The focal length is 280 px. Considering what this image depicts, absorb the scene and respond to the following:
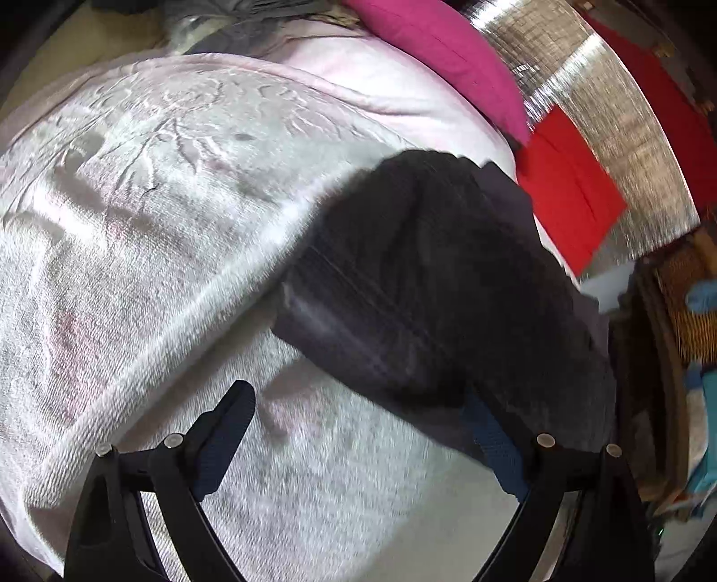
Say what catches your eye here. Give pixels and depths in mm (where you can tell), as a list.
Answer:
- folded dark garment [426,286]
- bed [157,215]: 124 mm
- magenta pillow [439,49]

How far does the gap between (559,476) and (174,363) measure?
5.82 inches

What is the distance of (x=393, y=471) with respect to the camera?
0.453ft

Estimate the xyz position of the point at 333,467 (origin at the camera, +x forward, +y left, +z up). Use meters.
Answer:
(0.123, 0.013, -0.082)

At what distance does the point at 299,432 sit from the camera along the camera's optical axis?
0.123 meters

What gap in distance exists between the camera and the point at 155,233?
0.120 m

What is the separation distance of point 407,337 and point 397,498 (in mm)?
100

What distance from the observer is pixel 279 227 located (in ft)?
0.510

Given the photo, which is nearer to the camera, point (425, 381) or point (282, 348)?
point (425, 381)

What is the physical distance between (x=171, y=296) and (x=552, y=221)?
0.764 metres

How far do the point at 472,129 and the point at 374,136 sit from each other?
0.193m

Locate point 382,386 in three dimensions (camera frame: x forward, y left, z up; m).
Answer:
(0.115, -0.011, -0.034)

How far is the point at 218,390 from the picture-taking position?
4.38 inches

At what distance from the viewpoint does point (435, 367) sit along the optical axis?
0.116m

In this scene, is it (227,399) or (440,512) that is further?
(440,512)

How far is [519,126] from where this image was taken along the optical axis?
300 mm

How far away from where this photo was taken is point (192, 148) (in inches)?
5.92
